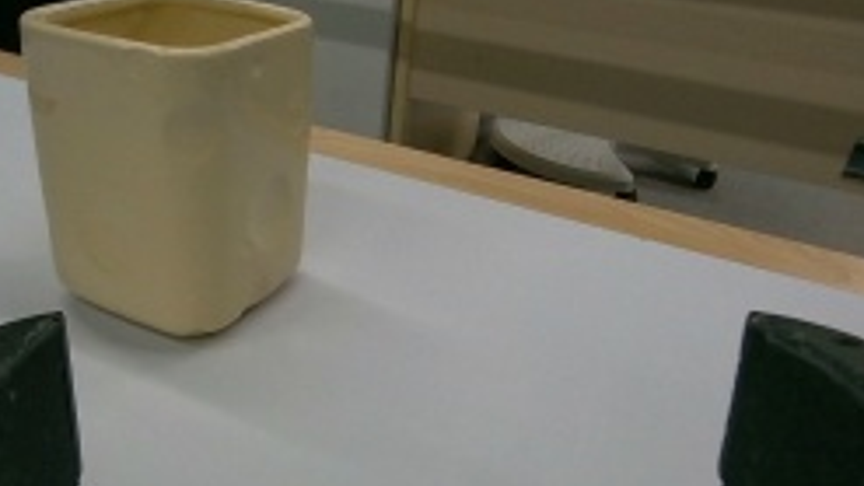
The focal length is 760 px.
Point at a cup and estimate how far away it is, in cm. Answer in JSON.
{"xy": [169, 68], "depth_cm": 22.6}
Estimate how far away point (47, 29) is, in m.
0.242
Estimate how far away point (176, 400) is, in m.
0.259
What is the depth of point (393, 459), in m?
0.240
